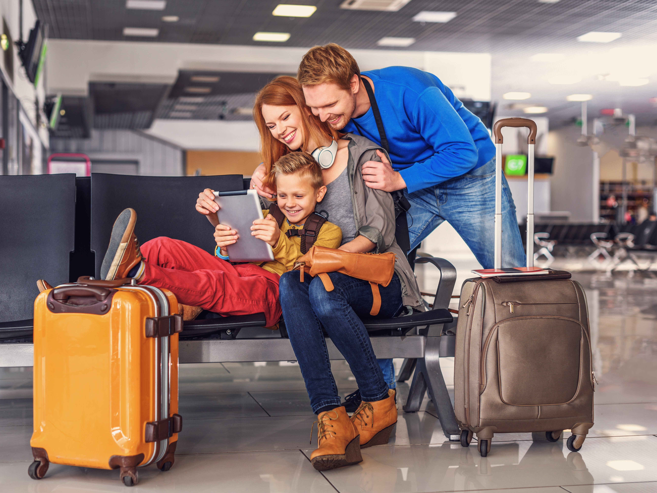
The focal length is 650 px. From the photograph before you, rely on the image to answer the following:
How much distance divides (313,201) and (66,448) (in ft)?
3.26

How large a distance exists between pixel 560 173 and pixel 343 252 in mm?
20867

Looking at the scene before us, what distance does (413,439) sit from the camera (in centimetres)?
205

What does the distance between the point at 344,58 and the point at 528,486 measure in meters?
1.35

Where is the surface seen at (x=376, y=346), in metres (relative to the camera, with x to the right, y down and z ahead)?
(0.15, 0.31, 2.02)

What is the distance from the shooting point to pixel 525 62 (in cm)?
1203

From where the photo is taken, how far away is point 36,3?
27.5 ft

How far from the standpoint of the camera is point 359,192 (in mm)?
2062

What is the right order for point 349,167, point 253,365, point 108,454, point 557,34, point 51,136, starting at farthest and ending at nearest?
point 51,136 > point 557,34 > point 253,365 > point 349,167 > point 108,454

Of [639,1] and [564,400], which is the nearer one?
[564,400]

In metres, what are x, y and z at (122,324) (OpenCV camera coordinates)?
(-0.51, 0.19, 1.59)

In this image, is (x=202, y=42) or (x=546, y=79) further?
(x=546, y=79)

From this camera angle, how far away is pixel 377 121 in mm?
2191

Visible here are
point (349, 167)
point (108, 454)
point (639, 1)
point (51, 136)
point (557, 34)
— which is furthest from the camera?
point (51, 136)

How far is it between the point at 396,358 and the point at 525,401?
813 millimetres

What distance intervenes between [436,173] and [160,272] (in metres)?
0.95

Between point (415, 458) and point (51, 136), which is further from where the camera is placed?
point (51, 136)

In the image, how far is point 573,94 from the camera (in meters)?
14.8

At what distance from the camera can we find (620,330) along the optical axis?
4.55 metres

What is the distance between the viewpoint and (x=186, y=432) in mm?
2127

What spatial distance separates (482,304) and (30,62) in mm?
5857

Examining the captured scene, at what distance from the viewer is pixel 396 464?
5.94 ft

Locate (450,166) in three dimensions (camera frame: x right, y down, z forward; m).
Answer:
(0.40, -0.27, 2.14)
